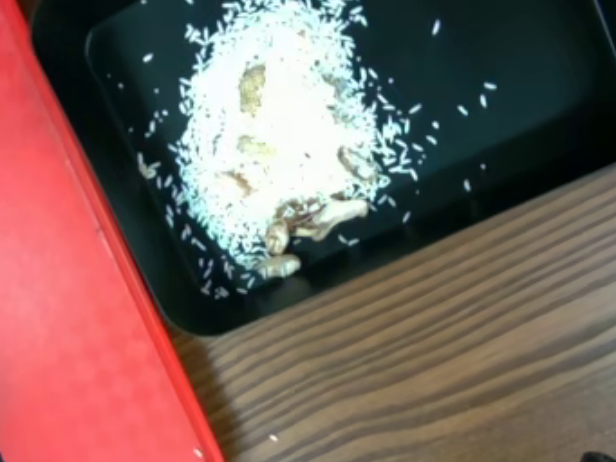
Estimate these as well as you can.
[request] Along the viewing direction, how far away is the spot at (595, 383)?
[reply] Close to 32.2cm.
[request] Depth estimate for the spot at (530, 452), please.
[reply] It's 32.9cm away.
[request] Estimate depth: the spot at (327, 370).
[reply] That's 33.1cm.
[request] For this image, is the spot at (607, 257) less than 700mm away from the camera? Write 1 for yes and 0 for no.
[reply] 1
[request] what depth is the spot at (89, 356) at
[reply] Estimated at 33.8cm.
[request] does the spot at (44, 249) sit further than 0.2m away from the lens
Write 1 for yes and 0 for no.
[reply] 1
